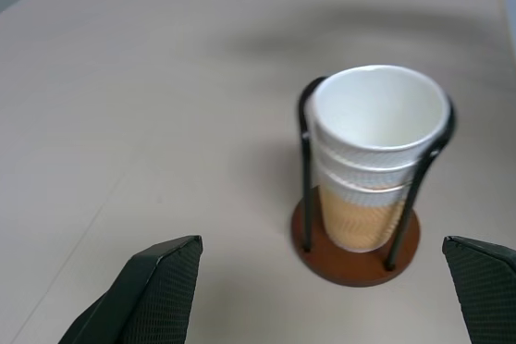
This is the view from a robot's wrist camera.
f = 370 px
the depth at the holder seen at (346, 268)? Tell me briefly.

The estimated depth of the holder seen at (346, 268) from the camera is 10.8 inches.

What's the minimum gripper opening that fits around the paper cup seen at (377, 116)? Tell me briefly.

The true width of the paper cup seen at (377, 116) is 2.9 inches.

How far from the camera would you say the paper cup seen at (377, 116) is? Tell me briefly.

The distance from the camera to the paper cup seen at (377, 116) is 9.3 inches.

